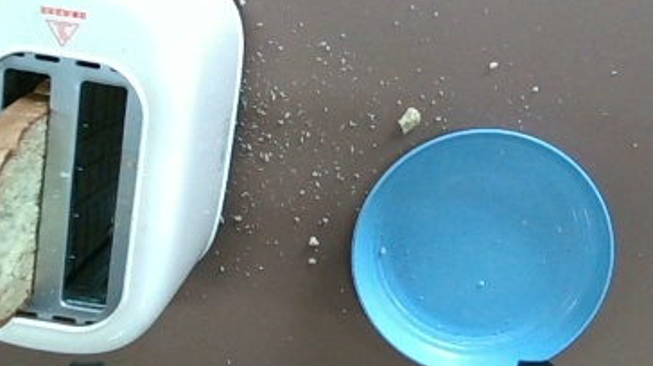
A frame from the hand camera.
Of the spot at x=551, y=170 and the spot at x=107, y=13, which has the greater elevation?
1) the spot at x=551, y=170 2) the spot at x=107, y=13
2
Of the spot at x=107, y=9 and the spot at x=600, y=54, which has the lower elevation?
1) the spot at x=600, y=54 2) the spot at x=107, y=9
1
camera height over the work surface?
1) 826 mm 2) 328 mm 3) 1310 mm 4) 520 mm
4
